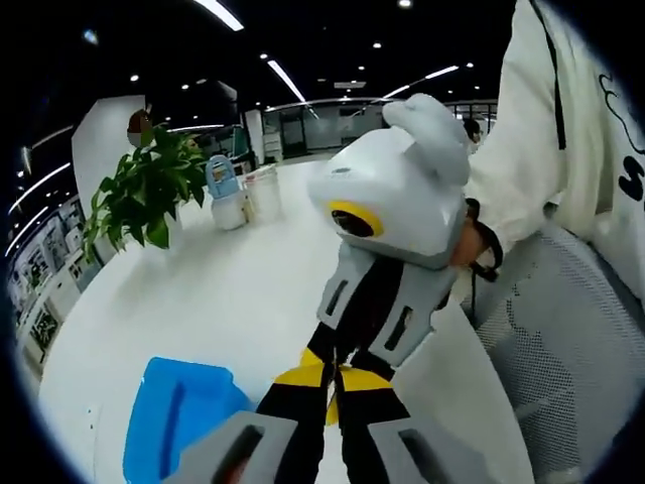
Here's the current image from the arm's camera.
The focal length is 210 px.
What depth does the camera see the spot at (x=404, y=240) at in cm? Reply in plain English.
9.3 centimetres, roughly.

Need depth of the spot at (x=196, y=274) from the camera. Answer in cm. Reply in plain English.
37.6 centimetres.

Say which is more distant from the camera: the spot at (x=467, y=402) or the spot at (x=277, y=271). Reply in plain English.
The spot at (x=277, y=271) is further.

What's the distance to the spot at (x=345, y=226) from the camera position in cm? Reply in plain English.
Roughly 10.5 centimetres.

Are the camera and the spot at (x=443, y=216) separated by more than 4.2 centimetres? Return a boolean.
True

